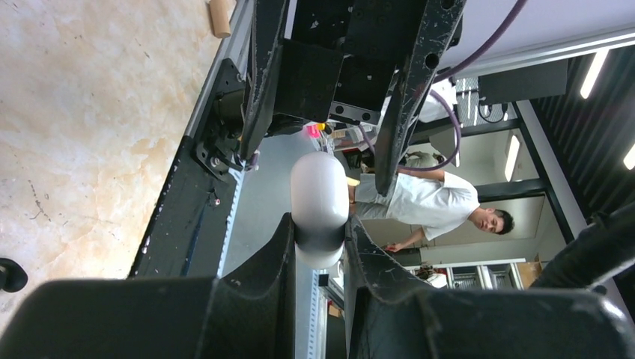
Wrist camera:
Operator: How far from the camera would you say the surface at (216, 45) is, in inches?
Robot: 19.5
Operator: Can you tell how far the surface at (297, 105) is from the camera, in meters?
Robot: 0.226
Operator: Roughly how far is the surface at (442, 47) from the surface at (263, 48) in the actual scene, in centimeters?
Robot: 9.9
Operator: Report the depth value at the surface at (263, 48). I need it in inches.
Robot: 6.9
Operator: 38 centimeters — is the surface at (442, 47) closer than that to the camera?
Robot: yes
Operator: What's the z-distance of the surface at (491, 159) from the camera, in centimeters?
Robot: 470.0
